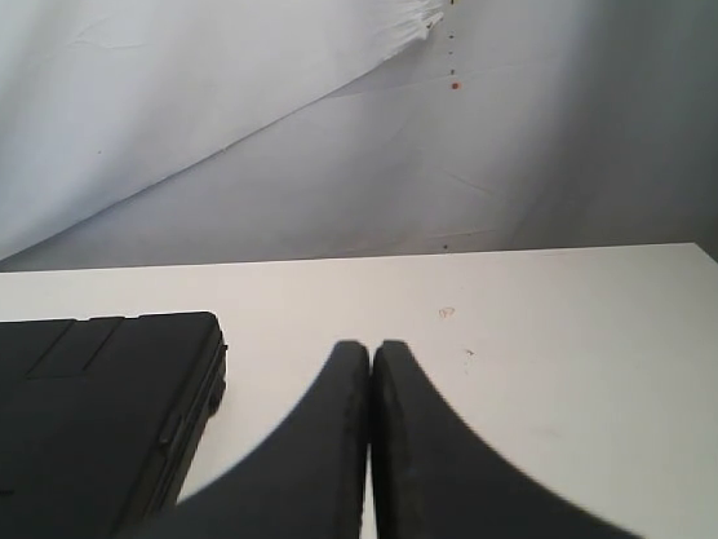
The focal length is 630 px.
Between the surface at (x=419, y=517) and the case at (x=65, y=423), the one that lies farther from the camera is the case at (x=65, y=423).
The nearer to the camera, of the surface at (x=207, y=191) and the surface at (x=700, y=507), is the surface at (x=700, y=507).
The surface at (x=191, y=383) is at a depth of 42 cm.
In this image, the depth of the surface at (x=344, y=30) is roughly 84 cm.
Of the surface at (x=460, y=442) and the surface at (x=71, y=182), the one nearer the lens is the surface at (x=460, y=442).
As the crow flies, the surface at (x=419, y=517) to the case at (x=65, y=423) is 37 cm.
